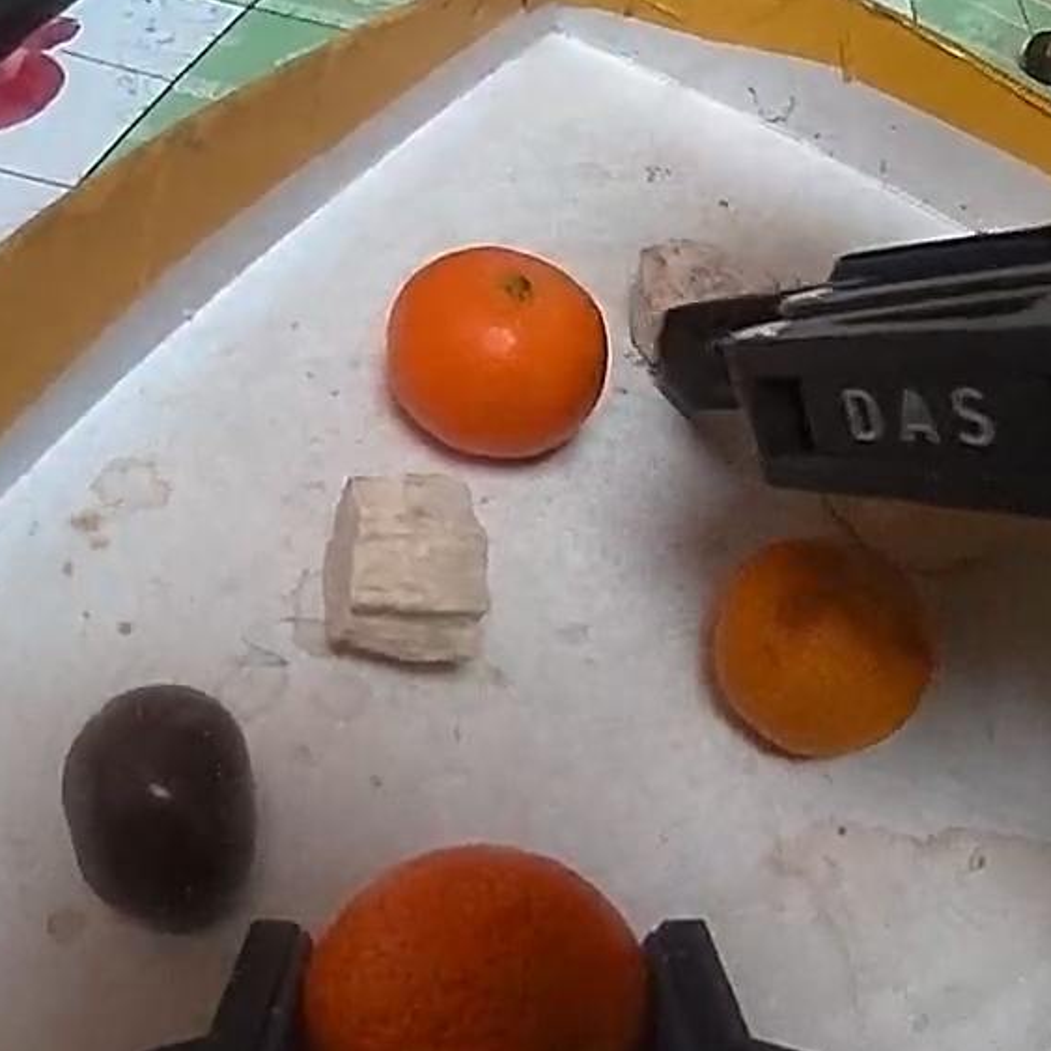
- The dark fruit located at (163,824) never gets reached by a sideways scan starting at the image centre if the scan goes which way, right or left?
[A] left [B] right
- B
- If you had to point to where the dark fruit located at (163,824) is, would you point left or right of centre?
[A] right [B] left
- B
